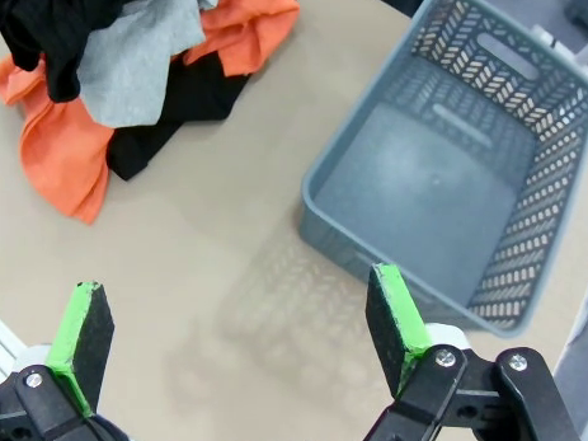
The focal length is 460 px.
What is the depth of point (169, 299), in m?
0.437
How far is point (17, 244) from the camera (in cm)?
44.8
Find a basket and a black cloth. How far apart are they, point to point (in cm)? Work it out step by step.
Basket: pixel (446, 179), depth ≈ 49.2 cm
Black cloth: pixel (201, 94), depth ≈ 48.6 cm
Difference across the image ≈ 28.7 cm
Depth difference = 49.2 − 48.6 = 0.6 cm
Straight-line distance = √(difference across the image² + depth difference²) = √(28.7² + 0.6²) = 28.7 cm
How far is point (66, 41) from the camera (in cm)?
29.9
